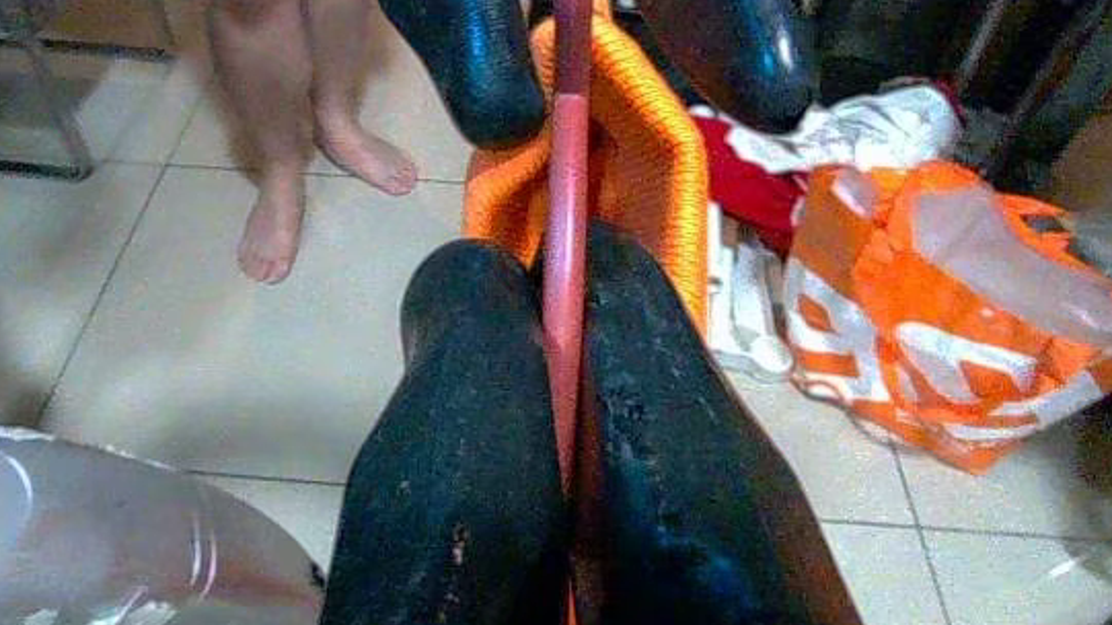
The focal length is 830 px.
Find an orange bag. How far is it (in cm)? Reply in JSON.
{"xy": [950, 315], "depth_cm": 84.7}
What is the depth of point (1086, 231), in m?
1.023
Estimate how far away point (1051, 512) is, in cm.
95.0
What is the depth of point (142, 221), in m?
1.382
